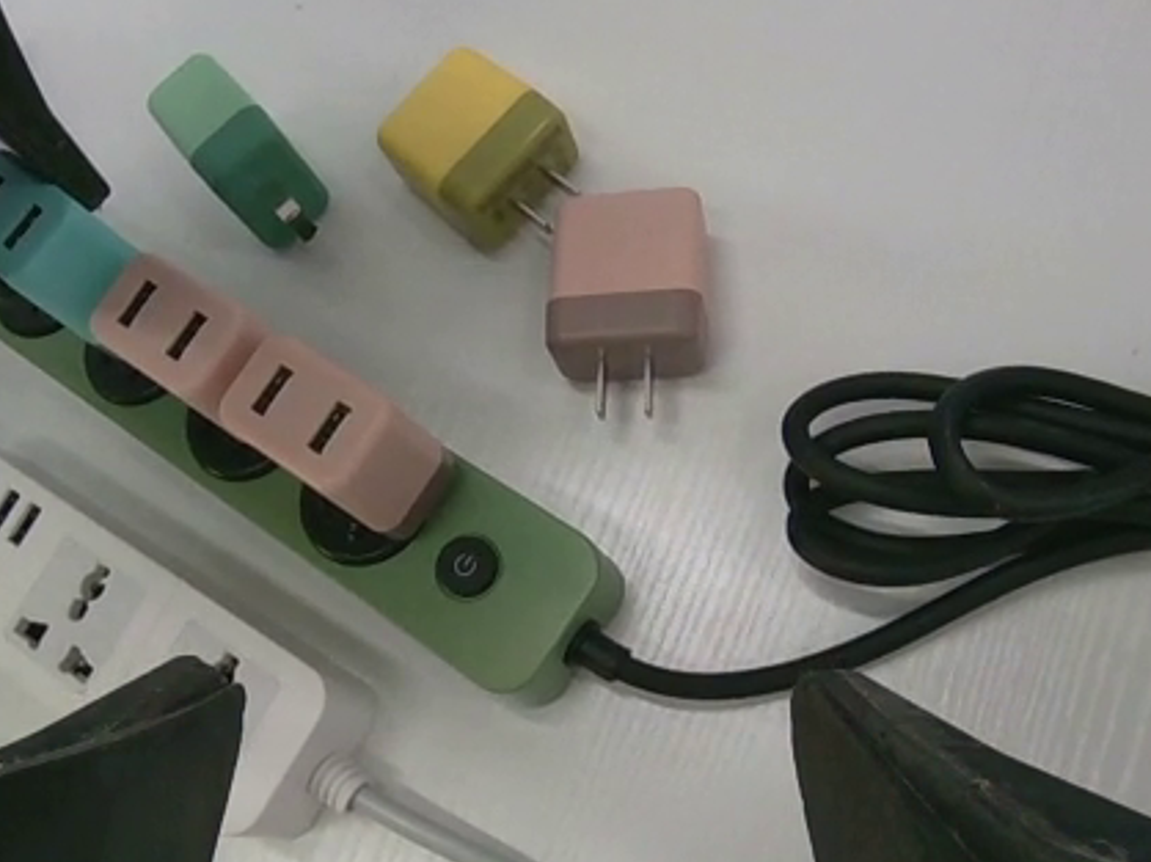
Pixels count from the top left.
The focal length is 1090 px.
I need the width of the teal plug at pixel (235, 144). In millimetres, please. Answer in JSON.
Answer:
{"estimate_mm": 26}
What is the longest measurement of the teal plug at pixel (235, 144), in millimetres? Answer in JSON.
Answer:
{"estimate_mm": 60}
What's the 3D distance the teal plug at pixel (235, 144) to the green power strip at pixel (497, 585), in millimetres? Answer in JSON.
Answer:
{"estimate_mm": 151}
